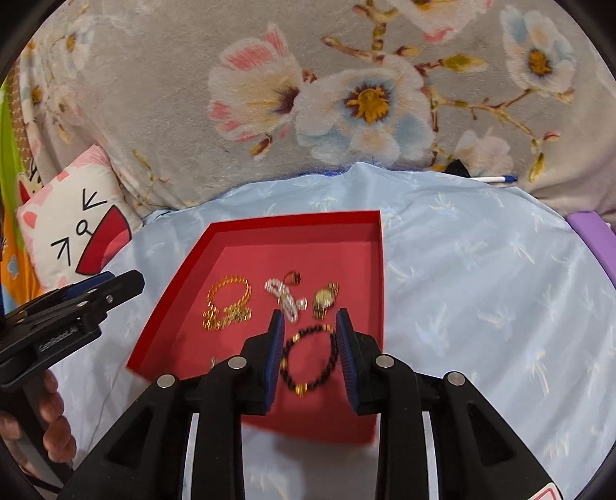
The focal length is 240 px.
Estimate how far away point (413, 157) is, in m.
0.358
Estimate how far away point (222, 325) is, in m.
0.256
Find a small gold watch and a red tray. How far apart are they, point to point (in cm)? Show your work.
Small gold watch: at (323, 301), depth ~ 23.8 cm
Red tray: at (338, 247), depth ~ 30.8 cm
Difference in the image plane ~ 6.2 cm
Depth difference = 30.8 - 23.8 = 7.0 cm
Straight-line distance = sqrt(difference in the image plane**2 + depth difference**2) = sqrt(6.2**2 + 7.0**2) = 9.4 cm
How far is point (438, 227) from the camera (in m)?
0.271
